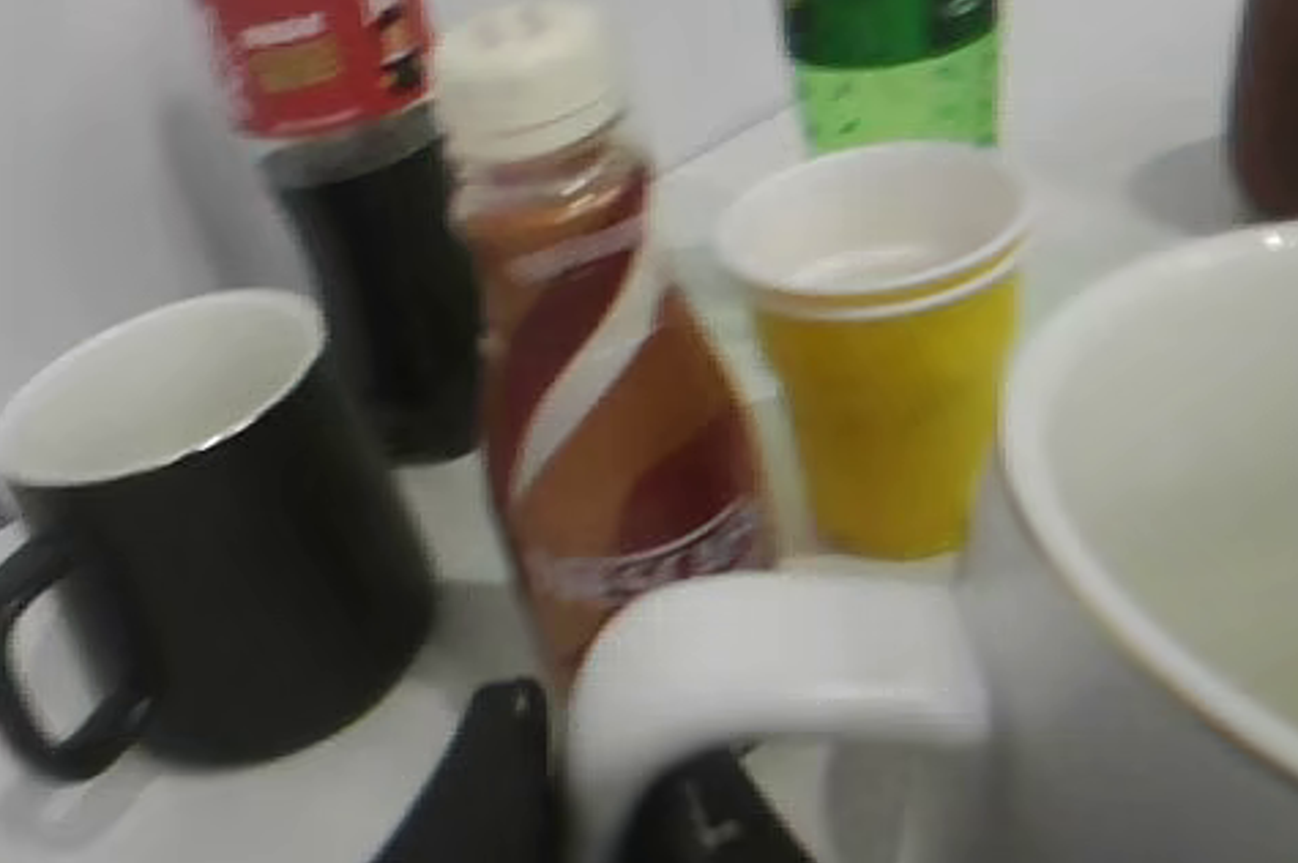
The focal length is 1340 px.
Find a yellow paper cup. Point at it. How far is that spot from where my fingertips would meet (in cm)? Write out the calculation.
Where the fingertips would meet: at (580, 776), depth ≈ 12.0 cm
Yellow paper cup: at (873, 258), depth ≈ 34.0 cm
Forward = object depth − fingertip depth = 34.0 − 12.0 = 22.0 cm
Right of the fingertips ≈ 7.8 cm
Down from the fingertips ≈ -7.4 cm
Distance = √(forward² + right² + down²) = √(22.0² + 7.8² + (-7.4)²) = 24.5 cm
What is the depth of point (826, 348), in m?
0.30
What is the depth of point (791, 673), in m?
0.10
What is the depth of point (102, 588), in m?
0.30
